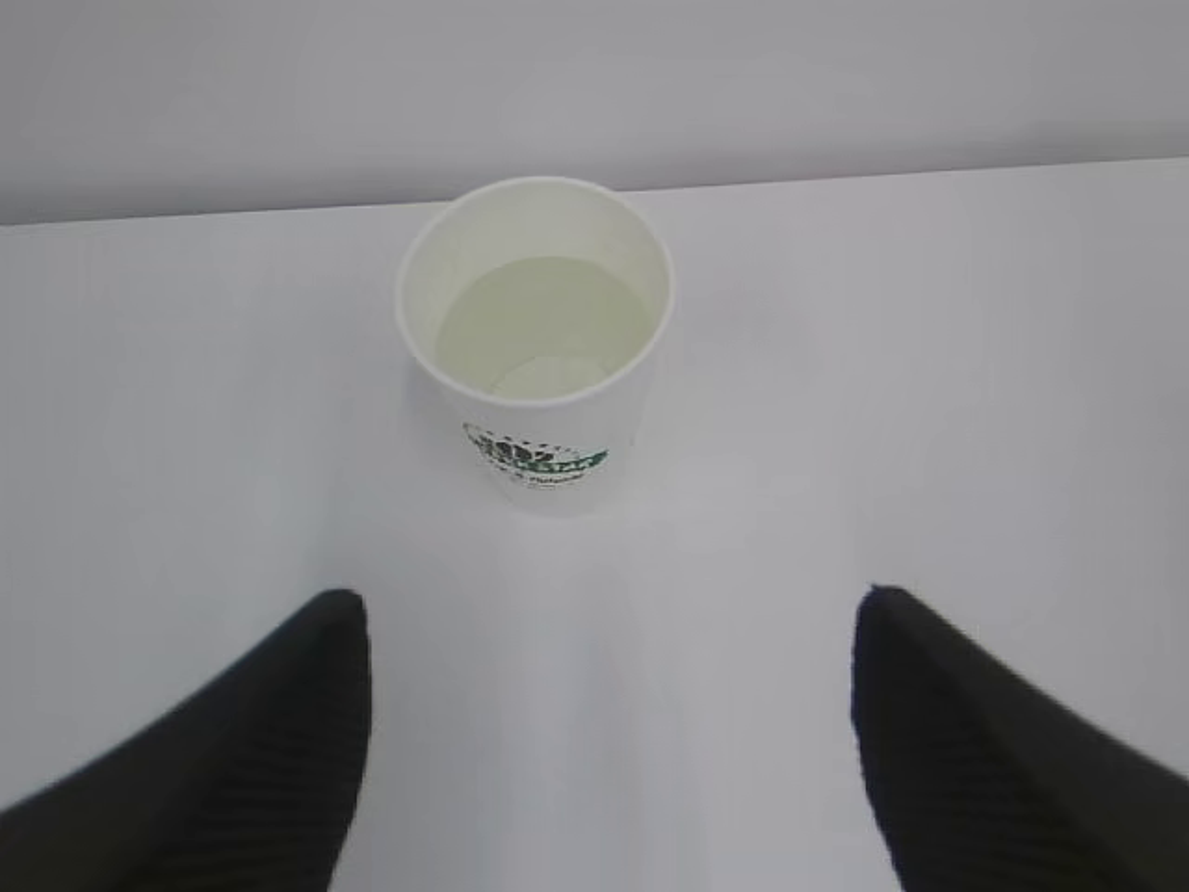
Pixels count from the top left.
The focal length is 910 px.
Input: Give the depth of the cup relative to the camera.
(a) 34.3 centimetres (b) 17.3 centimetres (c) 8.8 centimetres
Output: (a) 34.3 centimetres
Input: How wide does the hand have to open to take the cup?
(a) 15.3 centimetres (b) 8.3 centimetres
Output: (b) 8.3 centimetres
